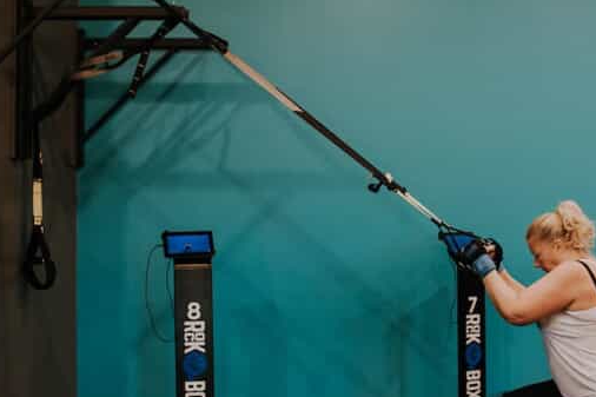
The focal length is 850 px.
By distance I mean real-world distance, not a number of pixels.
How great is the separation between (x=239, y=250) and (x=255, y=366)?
0.65m

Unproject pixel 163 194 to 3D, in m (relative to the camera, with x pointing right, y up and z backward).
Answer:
(-0.74, 0.02, -4.83)

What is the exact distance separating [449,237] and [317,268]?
100 centimetres

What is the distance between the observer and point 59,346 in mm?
4689

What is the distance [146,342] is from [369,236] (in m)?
1.37

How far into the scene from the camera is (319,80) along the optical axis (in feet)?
15.5

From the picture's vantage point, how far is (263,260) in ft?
15.6

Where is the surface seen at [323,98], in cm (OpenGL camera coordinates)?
(14, 55, -471)

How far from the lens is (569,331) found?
2.90 metres

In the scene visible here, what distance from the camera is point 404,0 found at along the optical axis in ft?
15.3

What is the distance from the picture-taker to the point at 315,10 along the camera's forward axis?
473 cm

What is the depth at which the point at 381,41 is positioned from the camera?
469 cm

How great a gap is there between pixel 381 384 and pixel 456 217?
1013 millimetres

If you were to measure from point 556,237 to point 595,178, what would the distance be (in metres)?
1.68

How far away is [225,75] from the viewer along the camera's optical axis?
4800 millimetres

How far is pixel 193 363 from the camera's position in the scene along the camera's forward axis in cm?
400

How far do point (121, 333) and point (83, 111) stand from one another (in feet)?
4.12

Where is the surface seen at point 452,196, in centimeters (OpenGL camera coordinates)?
(85, 1, -461)

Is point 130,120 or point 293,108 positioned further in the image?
point 130,120
